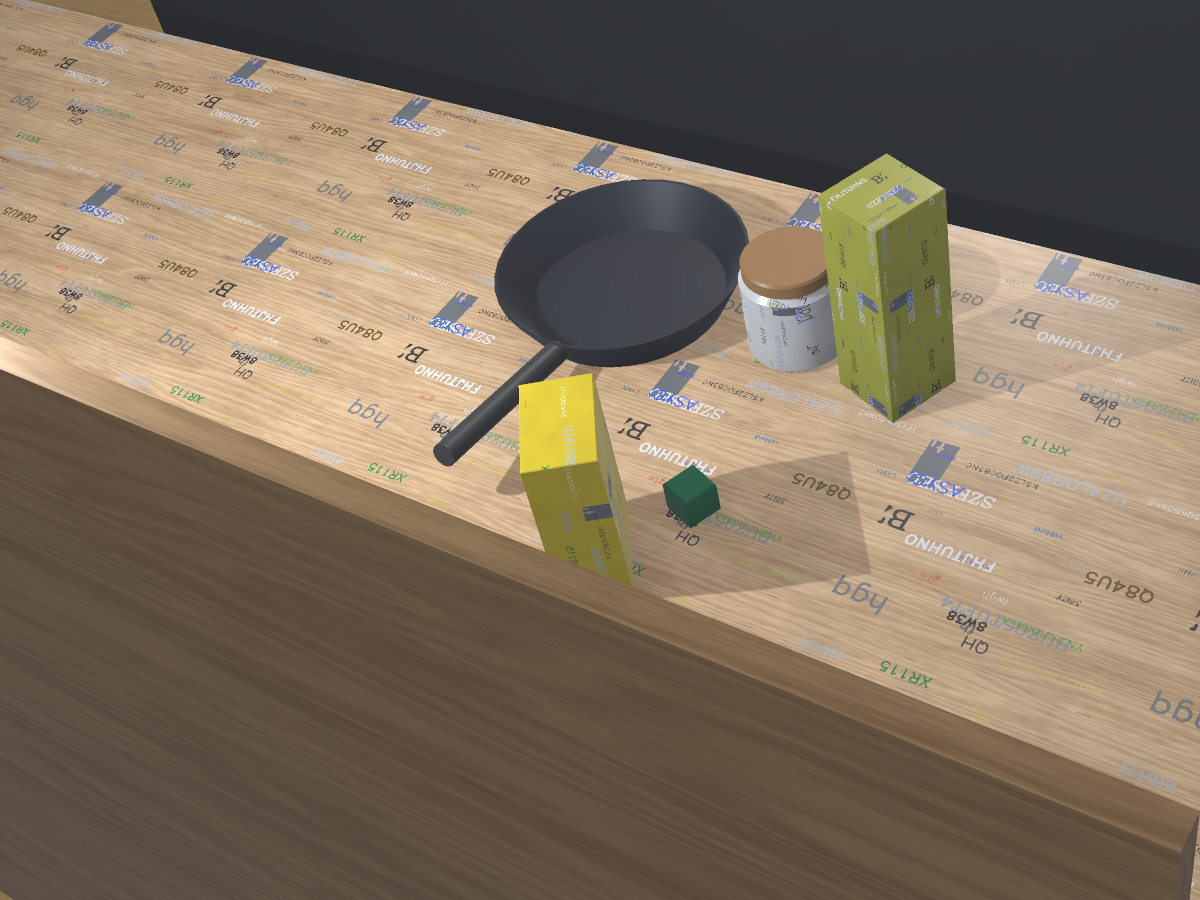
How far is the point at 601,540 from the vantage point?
1.32 metres

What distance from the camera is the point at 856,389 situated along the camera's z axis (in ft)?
4.81

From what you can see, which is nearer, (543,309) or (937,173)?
(543,309)

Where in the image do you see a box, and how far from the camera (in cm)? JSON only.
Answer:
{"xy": [889, 285], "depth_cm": 134.1}

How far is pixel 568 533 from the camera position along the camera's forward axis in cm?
131.0

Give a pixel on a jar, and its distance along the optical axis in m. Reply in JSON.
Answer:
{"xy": [787, 299], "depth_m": 1.447}

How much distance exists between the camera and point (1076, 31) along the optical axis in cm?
167.9

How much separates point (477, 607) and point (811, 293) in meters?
0.69

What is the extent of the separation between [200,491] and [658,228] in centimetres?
82.8

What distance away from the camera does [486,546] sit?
807 mm

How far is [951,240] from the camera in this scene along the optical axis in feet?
5.22

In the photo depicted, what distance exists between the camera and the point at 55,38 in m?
2.17

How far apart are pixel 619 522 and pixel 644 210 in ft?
1.45

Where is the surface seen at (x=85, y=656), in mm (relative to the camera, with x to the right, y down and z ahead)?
(-384, 154, 1282)

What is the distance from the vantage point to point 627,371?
60.97 inches

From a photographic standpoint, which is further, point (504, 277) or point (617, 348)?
point (504, 277)

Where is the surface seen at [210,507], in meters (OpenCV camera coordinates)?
(-0.213, 0.031, 0.937)

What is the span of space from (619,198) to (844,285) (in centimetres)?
35.8

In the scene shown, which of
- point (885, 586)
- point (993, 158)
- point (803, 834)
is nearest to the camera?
point (803, 834)
